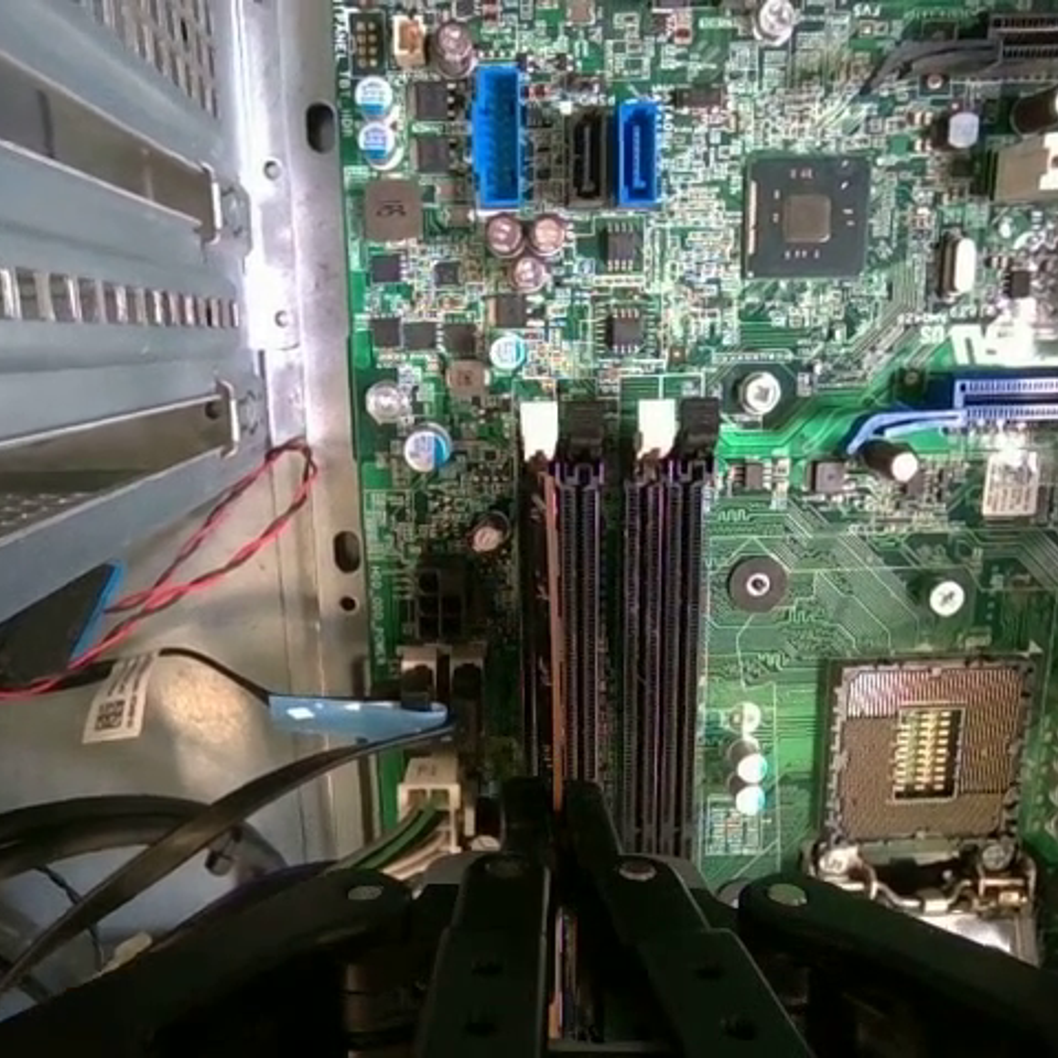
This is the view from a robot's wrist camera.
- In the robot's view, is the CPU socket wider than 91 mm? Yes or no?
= No.
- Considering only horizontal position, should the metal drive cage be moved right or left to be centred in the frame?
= right
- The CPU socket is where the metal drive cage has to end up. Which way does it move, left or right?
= right
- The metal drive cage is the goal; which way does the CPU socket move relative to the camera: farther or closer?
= closer
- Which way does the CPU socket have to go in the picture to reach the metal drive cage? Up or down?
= up
